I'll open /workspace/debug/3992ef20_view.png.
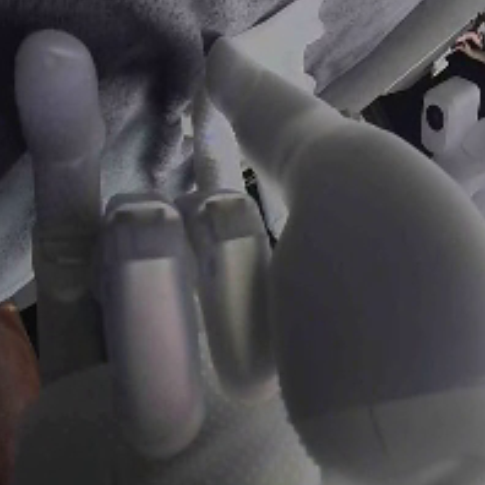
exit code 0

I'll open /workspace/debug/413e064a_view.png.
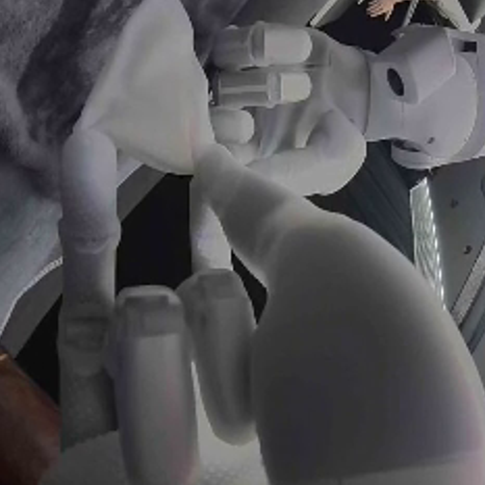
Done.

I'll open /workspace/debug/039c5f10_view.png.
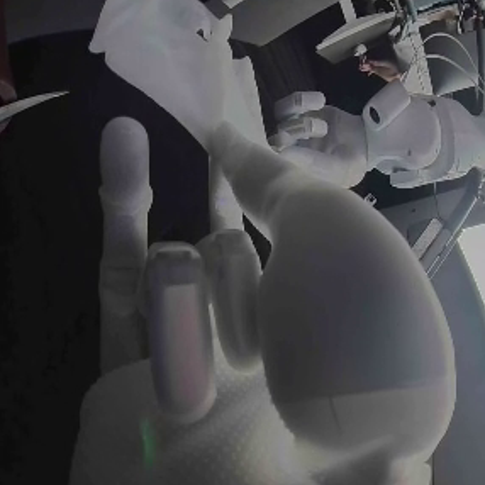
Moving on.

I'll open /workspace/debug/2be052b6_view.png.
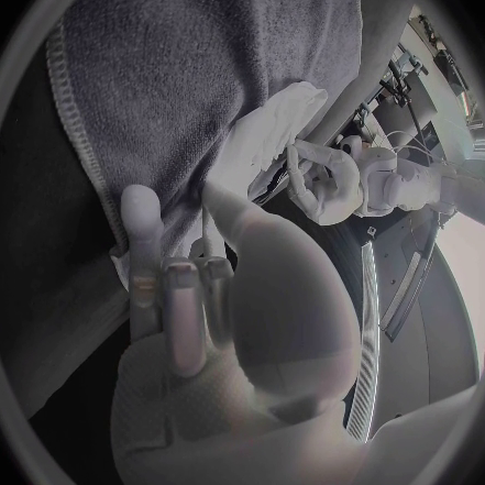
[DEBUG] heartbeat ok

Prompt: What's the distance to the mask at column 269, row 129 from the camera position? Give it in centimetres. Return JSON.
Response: {"value_cm": 13.3}

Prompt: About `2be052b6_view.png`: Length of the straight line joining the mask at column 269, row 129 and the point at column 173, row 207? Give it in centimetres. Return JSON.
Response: {"value_cm": 11.2}

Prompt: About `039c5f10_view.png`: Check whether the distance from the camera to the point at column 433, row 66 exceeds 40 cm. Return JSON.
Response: {"value": true}

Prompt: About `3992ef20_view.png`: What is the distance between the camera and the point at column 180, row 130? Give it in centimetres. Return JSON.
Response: {"value_cm": 15.6}

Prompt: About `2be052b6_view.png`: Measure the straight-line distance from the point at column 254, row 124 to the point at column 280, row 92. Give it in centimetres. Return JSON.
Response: {"value_cm": 3.3}

